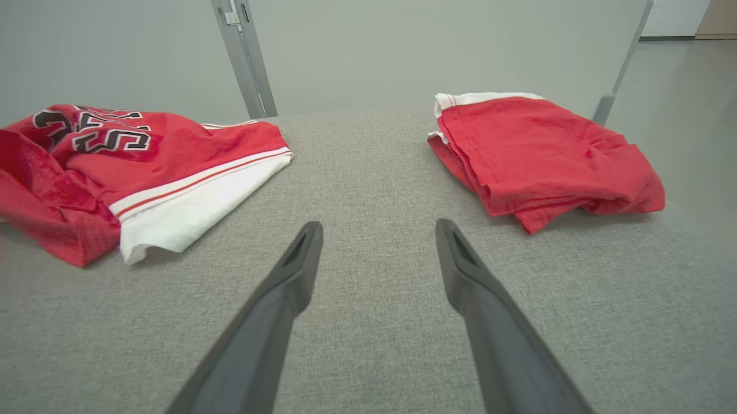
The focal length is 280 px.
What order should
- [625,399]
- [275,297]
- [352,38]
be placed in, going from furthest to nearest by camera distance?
[352,38] > [625,399] > [275,297]

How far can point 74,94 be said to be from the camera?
0.674 meters

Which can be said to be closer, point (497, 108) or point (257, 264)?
point (257, 264)

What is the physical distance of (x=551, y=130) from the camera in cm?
27.2

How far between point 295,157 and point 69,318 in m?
0.224

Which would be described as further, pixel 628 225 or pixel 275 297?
pixel 628 225

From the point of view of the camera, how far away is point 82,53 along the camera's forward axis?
24.35 inches

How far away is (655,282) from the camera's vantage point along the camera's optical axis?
0.619 feet

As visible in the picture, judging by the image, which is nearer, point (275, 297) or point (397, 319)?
point (275, 297)

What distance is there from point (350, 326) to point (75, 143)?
0.976 feet

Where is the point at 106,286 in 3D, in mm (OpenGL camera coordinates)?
(-189, -58, -197)

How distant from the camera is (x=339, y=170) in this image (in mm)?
292

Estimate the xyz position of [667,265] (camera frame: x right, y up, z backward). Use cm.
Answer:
(21.8, -4.3, -19.8)

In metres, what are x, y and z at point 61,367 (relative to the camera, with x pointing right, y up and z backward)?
(-0.188, -0.099, -0.160)

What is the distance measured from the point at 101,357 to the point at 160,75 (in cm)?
73.8

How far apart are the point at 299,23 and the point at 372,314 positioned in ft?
2.263

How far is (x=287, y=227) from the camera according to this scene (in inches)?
9.18

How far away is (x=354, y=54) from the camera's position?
0.693 metres

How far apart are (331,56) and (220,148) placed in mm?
502

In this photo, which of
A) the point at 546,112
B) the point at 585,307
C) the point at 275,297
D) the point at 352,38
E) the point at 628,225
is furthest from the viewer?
the point at 352,38

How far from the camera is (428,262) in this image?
0.204m

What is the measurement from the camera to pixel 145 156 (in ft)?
0.896

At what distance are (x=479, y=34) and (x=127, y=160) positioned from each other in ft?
2.484
